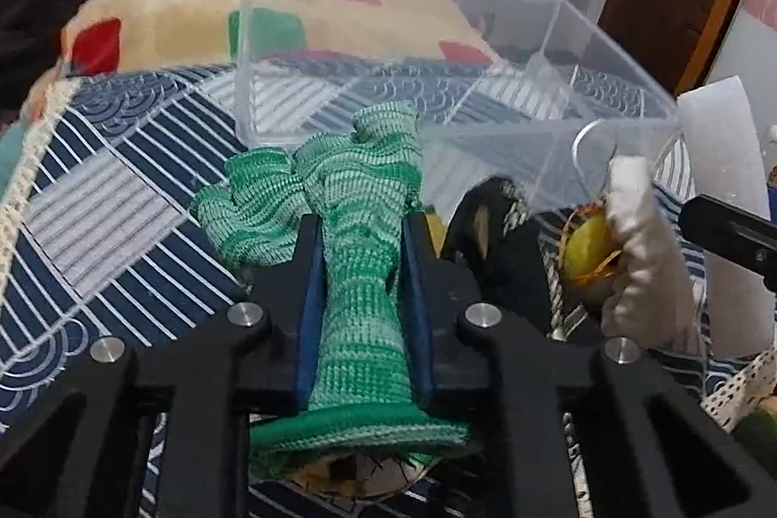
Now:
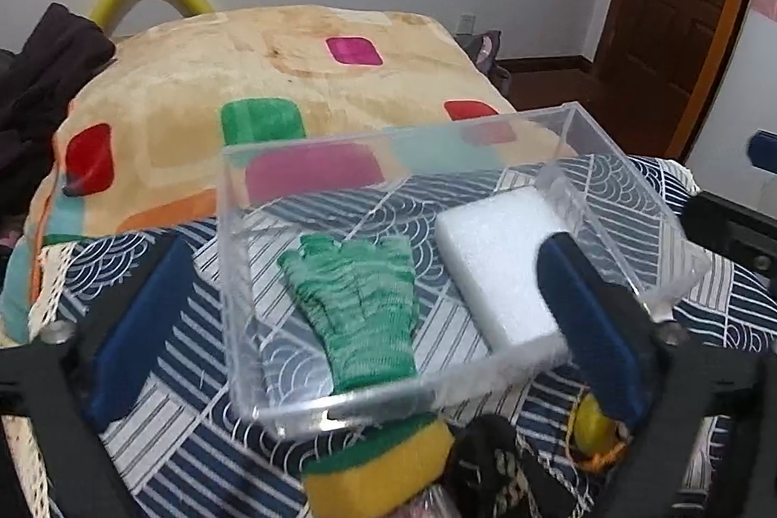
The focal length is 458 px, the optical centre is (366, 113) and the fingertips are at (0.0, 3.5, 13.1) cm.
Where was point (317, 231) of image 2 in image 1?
[320, 78]
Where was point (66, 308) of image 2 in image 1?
[69, 120]
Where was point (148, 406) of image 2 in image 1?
[135, 202]
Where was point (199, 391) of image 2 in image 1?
[189, 188]
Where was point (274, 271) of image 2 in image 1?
[274, 103]
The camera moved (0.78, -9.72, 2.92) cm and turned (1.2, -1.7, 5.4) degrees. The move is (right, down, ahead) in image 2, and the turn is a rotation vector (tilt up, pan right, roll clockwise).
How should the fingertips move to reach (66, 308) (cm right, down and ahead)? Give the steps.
Match in image 1: (69, 120)
Lens distortion: too large to triangulate
Estimated depth ≈ 22.7 cm
Right of the camera ≈ -19.2 cm
Down from the camera ≈ 12.5 cm
From the fingertips = (right, down, depth) − fingertips = (-19.2, 12.5, 22.7) − (0.0, 3.5, 13.1) = (-19.2, 9.0, 9.6) cm
Between the fingers? no
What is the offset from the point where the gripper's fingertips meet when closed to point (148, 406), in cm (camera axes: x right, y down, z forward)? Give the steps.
Match in image 1: (135, 202)
Lens distortion: too large to triangulate
Estimated depth ≈ 19.1 cm
Right of the camera ≈ -11.9 cm
Down from the camera ≈ 16.0 cm
From the fingertips = (right, down, depth) − fingertips = (-11.9, 16.0, 19.1) − (0.0, 3.5, 13.1) = (-11.9, 12.5, 6.0) cm
Between the fingers? no
